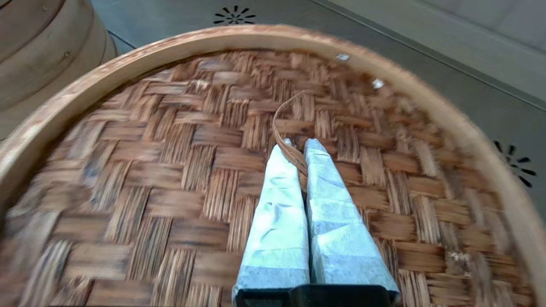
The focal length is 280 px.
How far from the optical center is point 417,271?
12.5 cm

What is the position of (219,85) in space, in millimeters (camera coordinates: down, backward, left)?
(-42, -169, 34)

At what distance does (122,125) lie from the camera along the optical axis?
0.151 meters

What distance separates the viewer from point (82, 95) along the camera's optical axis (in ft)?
0.496

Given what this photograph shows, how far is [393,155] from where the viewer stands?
0.154m

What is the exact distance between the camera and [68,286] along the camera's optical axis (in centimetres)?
11.0

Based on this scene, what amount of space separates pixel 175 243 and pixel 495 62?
2.042 feet

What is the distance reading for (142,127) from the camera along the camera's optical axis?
0.492 ft

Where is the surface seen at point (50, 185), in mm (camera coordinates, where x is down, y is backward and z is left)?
(15, -130, 107)

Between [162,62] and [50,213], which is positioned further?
[162,62]

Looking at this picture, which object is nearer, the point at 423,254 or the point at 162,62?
the point at 423,254

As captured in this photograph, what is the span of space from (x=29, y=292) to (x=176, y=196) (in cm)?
6.6

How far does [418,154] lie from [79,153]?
183mm

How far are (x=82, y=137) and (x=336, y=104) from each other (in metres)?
0.145

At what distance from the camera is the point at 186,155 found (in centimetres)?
14.3

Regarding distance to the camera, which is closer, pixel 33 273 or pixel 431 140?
pixel 33 273

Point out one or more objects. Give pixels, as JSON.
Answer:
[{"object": "thin bamboo loop handle", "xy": [292, 153]}]

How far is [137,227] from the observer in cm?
12.1
